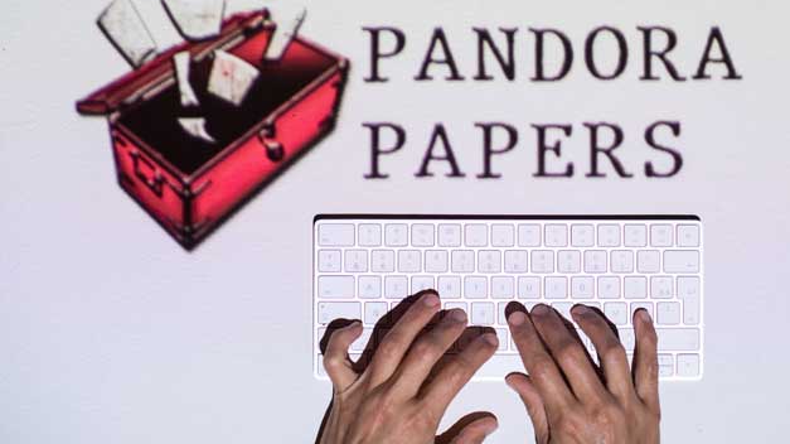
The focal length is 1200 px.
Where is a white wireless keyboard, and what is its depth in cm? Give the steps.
Position in the image: (520, 275)
Edges: (316, 264), (702, 286)
Apparent span = √((702 - 316)² + (286 - 264)²) = 387 px
Real span ≈ 27.9 cm
Depth = focal length × real span / apparent span = 1200 × 27.9 / 387 = 86.5 cm
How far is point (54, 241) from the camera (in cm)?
87.6
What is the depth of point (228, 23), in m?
0.871
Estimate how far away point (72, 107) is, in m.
0.875
